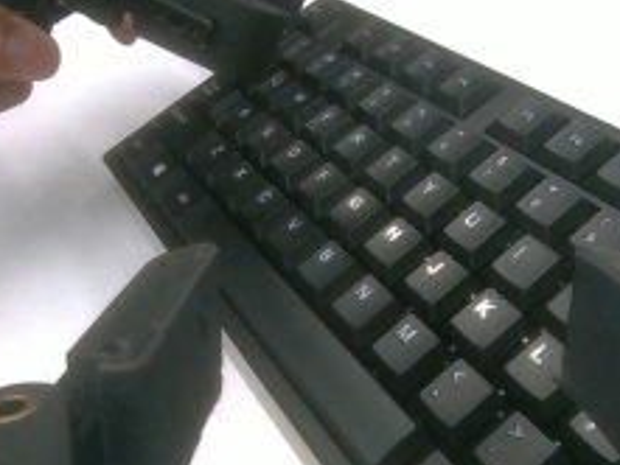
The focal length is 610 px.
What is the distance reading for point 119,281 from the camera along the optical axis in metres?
0.234

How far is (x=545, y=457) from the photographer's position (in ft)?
0.413

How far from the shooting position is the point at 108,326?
0.077 metres

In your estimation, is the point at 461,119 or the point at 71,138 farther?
the point at 71,138

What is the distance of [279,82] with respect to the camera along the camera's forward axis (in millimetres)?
246

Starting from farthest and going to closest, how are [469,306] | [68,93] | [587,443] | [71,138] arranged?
[68,93] → [71,138] → [469,306] → [587,443]

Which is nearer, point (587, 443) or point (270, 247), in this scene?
point (587, 443)

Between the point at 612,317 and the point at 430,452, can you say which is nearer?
the point at 612,317

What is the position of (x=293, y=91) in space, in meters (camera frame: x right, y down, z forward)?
(-0.006, -0.055, 0.239)

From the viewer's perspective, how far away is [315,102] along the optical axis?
0.230 meters

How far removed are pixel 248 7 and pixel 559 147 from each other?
3.79 inches

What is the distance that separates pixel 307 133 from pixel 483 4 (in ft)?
0.370

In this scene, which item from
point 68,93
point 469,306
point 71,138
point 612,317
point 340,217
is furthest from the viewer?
point 68,93

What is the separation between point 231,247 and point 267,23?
0.072m

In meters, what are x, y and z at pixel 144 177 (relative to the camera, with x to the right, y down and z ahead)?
(-0.064, -0.021, 0.242)

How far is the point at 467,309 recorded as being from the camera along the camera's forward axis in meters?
0.154

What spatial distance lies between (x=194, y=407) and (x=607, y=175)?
0.131m

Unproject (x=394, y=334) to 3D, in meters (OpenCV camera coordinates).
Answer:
(0.022, 0.027, 0.157)

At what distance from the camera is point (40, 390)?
6.9 cm

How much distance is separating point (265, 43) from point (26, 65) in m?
0.081

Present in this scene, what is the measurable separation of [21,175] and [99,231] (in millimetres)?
76

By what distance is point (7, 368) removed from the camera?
0.739 ft

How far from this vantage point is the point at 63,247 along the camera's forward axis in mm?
258
